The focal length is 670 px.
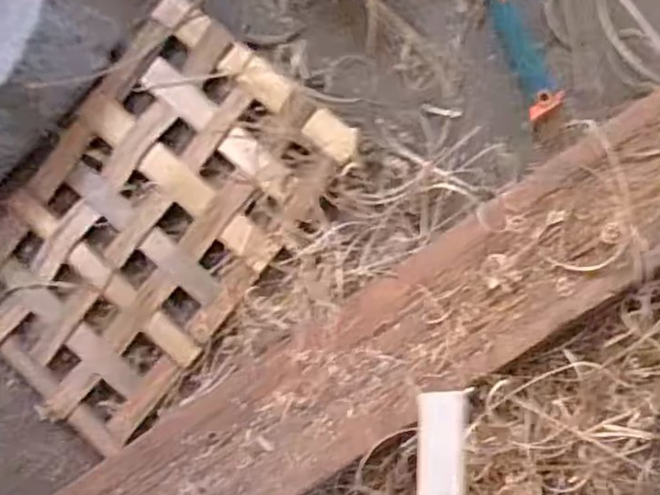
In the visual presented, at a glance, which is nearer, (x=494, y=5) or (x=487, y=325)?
(x=487, y=325)

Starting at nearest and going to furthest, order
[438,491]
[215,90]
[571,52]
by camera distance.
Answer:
[438,491] → [571,52] → [215,90]

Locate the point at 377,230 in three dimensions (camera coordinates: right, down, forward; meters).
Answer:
(0.043, -0.011, 0.576)

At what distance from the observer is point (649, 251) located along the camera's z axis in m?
0.465

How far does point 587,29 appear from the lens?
56.4 centimetres

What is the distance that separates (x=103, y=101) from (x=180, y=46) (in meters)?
0.083

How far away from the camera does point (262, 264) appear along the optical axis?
0.592m

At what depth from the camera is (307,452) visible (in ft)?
1.699

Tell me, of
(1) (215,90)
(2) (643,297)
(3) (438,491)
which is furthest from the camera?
(1) (215,90)

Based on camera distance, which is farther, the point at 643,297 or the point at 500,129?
the point at 500,129

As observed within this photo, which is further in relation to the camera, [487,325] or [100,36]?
[100,36]

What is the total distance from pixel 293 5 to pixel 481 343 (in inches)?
13.32

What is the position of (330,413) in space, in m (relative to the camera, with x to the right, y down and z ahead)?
(0.002, 0.132, 0.522)

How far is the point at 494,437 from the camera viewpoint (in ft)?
1.621

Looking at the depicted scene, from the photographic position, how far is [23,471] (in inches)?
25.84

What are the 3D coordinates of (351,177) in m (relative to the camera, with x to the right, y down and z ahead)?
(0.022, -0.054, 0.588)

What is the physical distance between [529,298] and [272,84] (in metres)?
0.290

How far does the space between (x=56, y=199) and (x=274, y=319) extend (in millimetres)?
239

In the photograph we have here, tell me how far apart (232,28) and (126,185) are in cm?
16.4

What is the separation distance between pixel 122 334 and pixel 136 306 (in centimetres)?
3.1

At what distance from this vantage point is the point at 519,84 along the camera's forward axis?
56.9cm

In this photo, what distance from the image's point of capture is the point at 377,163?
23.05 inches

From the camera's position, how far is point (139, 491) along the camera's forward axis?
0.551 meters
